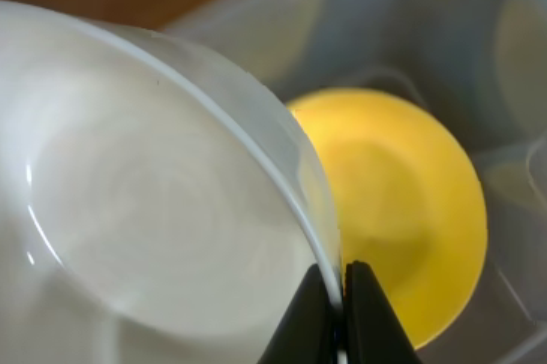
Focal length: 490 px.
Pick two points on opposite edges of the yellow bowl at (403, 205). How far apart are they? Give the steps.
True span ≈ 11.5 cm
Edges: (365, 88), (448, 326)
Span in the image = sqrt((448 - 365)^2 + (326 - 88)^2) = 252 px
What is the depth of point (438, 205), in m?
0.247
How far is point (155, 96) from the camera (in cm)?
11.7
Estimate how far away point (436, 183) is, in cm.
24.7
